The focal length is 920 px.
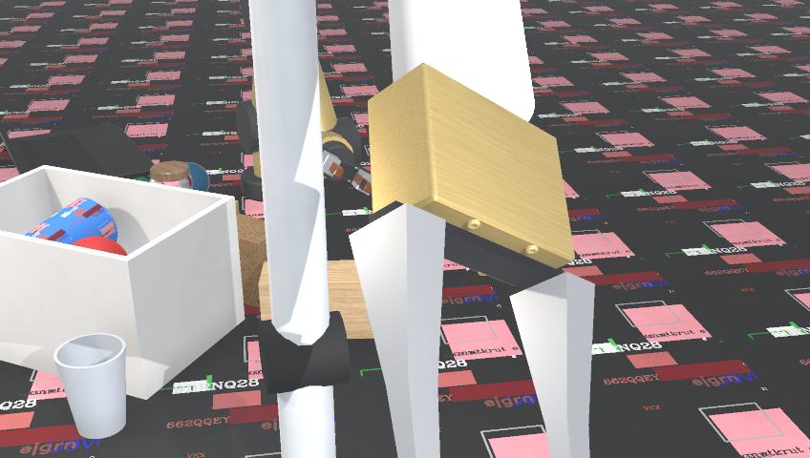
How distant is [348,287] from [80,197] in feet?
1.276

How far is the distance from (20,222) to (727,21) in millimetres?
2508

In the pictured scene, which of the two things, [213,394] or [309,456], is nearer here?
[309,456]

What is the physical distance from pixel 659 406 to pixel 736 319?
0.246 meters

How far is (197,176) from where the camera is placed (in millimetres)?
1531

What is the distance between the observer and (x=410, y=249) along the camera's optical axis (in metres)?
0.309

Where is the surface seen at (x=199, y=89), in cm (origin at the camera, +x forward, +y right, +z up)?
(225.4, -50.6, 34.4)

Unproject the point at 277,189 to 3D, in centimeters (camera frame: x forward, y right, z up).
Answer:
(70.9, -9.8, 3.1)

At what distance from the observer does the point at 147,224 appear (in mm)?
1178

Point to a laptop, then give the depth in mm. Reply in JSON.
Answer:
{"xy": [80, 152], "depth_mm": 1771}

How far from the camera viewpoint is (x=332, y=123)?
1.440 meters

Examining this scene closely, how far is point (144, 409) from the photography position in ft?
3.277

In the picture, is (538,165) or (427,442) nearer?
(427,442)

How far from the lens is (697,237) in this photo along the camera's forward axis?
141.8 cm

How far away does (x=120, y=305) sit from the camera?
3.206ft

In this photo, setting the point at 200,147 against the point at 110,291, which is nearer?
the point at 110,291

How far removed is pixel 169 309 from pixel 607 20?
236.7cm

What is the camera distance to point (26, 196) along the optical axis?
1.193 m
